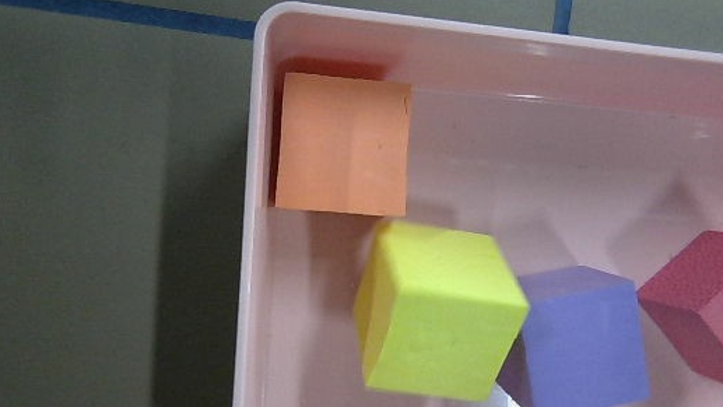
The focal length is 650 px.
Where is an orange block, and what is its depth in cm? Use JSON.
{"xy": [343, 126], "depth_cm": 30.4}
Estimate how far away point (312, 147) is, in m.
0.302
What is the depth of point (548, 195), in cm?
38.0
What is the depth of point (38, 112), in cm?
34.3
